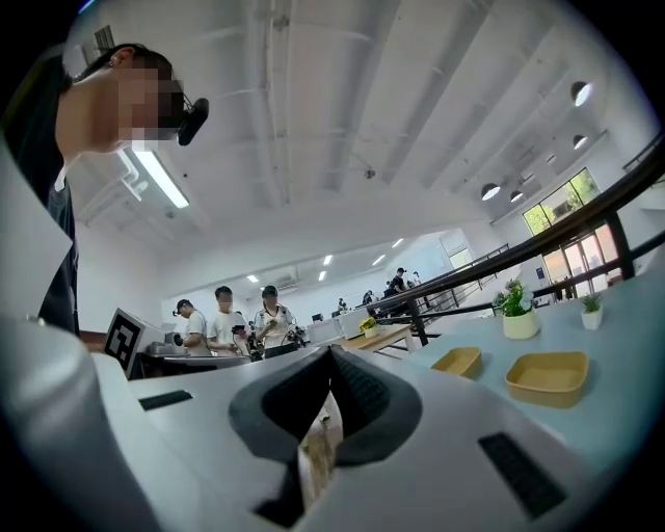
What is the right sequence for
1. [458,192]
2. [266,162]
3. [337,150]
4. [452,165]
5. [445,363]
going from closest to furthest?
1. [445,363]
2. [266,162]
3. [337,150]
4. [452,165]
5. [458,192]

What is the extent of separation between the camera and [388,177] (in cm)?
335.4

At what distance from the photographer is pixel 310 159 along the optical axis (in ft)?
7.668

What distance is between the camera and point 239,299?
463.5 cm

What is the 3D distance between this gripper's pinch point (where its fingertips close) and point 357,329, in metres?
1.491

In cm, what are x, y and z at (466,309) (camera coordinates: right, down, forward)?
(83.5, 25.3, 78.4)

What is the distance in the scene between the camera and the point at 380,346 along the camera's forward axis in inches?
42.48

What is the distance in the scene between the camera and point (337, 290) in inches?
208.61

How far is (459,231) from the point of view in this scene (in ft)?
14.003

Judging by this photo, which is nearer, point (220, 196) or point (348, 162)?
point (220, 196)

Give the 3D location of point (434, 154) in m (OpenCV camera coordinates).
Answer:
(2.453, -2.713, 2.840)

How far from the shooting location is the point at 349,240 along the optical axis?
2971mm

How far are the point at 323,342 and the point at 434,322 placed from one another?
2725 mm

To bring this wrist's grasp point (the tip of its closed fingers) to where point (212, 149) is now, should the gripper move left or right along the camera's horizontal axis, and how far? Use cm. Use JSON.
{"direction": "left", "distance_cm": 156.5}

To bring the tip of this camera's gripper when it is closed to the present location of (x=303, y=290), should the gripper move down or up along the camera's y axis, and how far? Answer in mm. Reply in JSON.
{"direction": "down", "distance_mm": 680}

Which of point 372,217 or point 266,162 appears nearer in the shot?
point 266,162

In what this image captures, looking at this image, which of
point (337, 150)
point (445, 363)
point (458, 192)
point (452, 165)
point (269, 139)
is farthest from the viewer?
point (458, 192)

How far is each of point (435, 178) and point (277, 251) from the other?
170.89 inches

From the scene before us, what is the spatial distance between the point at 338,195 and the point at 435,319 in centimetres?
369.2

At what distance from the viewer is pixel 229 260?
2.446 metres

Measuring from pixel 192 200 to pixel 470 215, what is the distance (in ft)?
22.954

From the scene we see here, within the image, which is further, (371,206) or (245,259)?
(371,206)

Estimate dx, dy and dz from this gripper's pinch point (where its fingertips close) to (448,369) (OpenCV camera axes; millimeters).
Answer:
(355, 249, 249)

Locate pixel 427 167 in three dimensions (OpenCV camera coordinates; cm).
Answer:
(247.8, -259.9, 327.2)

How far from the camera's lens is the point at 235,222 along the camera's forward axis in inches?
105.18

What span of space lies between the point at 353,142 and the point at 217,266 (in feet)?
10.157

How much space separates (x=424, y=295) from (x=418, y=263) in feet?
15.845
